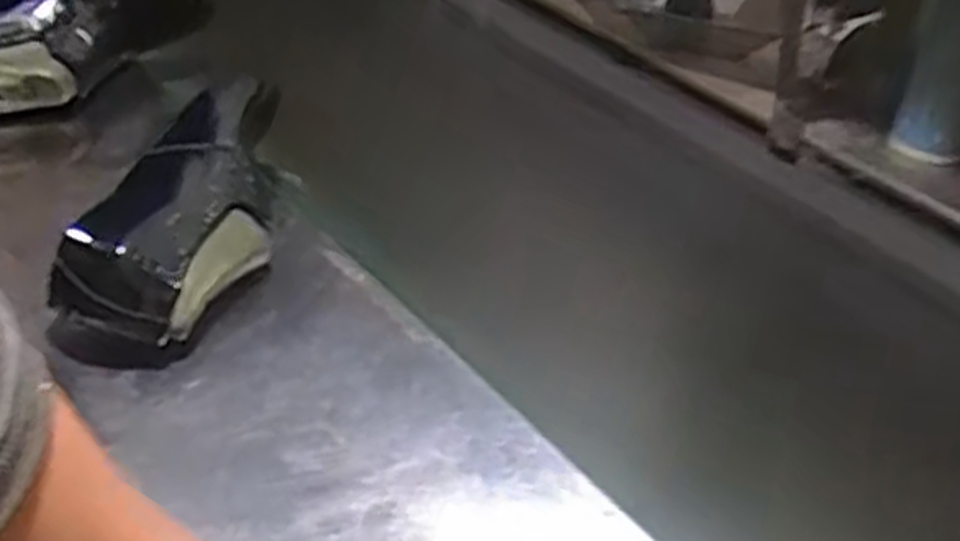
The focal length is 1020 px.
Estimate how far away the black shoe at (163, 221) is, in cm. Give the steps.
Edge pixels: (278, 91), (53, 345)
Physical span across the line of sight ~ 23.4 cm
Apparent span = sqrt((278 - 53)**2 + (345 - 91)**2) = 339 px
Distance from the camera = focal length * physical span / apparent span = 1020 * 23.4 / 339 = 70.4 cm
